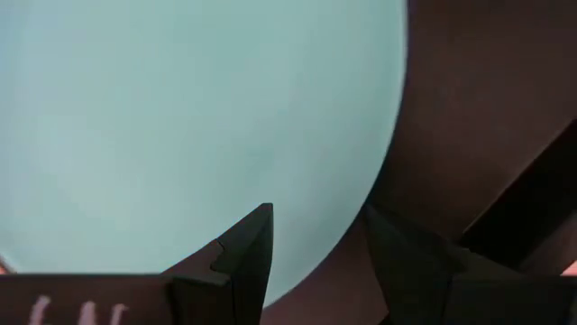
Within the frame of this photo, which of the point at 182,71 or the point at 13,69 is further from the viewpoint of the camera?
the point at 13,69

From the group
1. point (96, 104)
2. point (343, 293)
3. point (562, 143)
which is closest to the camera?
point (562, 143)

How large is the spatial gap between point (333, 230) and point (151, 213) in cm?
9.2

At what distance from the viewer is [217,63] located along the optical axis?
5.21 inches

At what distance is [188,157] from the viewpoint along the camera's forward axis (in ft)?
0.458

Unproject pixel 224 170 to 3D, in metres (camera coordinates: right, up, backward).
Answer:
(-0.030, -0.003, -0.134)

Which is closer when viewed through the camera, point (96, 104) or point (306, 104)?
point (306, 104)

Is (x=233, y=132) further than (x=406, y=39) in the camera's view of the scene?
Yes

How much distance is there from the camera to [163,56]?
141 millimetres

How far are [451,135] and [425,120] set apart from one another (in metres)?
0.011

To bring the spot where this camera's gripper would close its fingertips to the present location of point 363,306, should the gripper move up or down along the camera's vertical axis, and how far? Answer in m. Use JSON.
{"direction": "down", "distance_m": 0.043}

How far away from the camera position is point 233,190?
0.133m

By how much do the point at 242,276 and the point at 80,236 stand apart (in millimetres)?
138

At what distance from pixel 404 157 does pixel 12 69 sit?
215 millimetres

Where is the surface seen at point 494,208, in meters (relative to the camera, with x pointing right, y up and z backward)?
(0.075, -0.016, -0.106)

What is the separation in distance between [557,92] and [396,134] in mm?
53

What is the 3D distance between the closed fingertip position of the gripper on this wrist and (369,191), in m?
0.025

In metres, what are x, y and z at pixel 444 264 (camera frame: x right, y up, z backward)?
(0.033, -0.021, -0.061)

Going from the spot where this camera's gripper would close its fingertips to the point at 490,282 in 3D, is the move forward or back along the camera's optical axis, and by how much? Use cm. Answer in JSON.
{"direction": "back", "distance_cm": 6.1}

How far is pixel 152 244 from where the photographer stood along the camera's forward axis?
146 mm

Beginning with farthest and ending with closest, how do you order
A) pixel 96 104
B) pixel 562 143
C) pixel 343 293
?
1. pixel 96 104
2. pixel 343 293
3. pixel 562 143

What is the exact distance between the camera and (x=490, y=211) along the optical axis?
10.6 cm

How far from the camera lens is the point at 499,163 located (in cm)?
10.5

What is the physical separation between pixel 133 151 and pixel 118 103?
0.086ft

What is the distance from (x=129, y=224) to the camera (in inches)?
5.89

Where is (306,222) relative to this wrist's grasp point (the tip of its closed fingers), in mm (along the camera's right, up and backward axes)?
(-3, -6, -16)

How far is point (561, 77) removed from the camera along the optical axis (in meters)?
0.097
